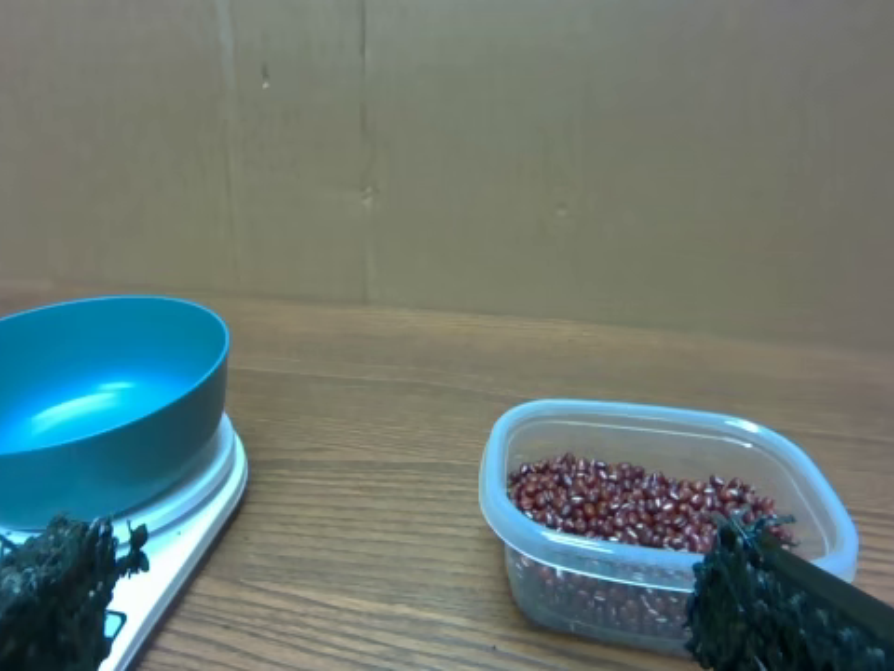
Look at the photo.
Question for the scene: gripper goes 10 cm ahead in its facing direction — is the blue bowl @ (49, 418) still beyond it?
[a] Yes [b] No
[a] Yes
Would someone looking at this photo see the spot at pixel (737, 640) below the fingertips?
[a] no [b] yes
[b] yes
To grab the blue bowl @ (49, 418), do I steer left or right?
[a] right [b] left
[b] left
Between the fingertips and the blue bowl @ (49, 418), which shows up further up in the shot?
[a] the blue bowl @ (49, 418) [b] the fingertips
[a] the blue bowl @ (49, 418)
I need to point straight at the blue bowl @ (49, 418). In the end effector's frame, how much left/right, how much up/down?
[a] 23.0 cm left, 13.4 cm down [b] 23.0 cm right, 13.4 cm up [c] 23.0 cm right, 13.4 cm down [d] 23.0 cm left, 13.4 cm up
[a] 23.0 cm left, 13.4 cm down
